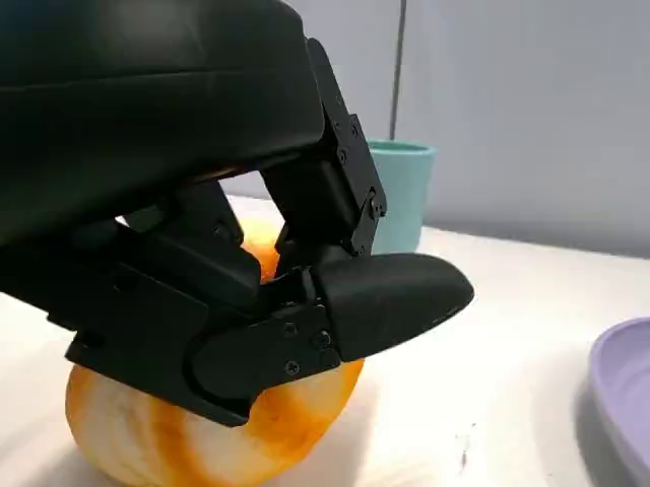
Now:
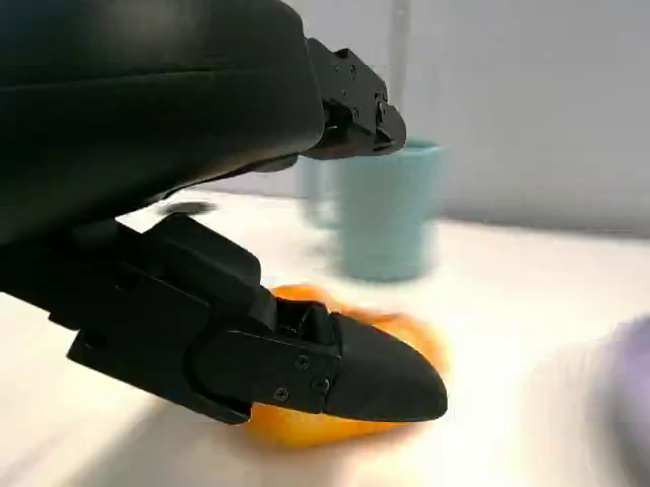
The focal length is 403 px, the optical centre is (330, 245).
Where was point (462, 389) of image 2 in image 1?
[450, 383]
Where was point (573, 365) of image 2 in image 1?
[563, 366]
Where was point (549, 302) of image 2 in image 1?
[542, 308]
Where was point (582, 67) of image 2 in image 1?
[577, 82]
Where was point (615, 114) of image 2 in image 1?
[610, 128]
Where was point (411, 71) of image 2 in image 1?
[411, 82]
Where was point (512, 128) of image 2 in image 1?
[508, 140]
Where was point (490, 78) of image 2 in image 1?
[487, 91]
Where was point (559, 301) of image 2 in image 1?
[551, 307]
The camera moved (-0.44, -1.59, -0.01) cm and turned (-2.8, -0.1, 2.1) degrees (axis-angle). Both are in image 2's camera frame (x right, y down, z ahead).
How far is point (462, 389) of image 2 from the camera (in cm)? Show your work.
In image 1: (450, 383)
Lens distortion: small
With the camera's turn undone = (450, 383) rotated by (2.8, 0.1, -2.1) degrees = (454, 357)
Parallax in y = 357 − 389 = -32 px
Pixels from centre = 357 − 245 = 112 px
Depth = (focal length × move down − pixels from centre × move ahead) / parallax = (403 × (-1.59) − 112 × (-0.01)) / (-32) = (-640.77 − (-1.12)) / (-32) = -639.65 / (-32) = 20.0 cm
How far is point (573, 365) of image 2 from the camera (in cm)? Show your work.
In image 1: (563, 366)
Lens distortion: small
With the camera's turn undone = (563, 366) rotated by (2.8, 0.1, -2.1) degrees = (565, 336)
Parallax in y = 336 − 365 = -29 px
Pixels from centre = 336 − 245 = 91 px
Depth = (focal length × move down − pixels from centre × move ahead) / parallax = (403 × (-1.59) − 91 × (-0.01)) / (-29) = (-640.77 − (-0.91)) / (-29) = -639.86 / (-29) = 22.1 cm
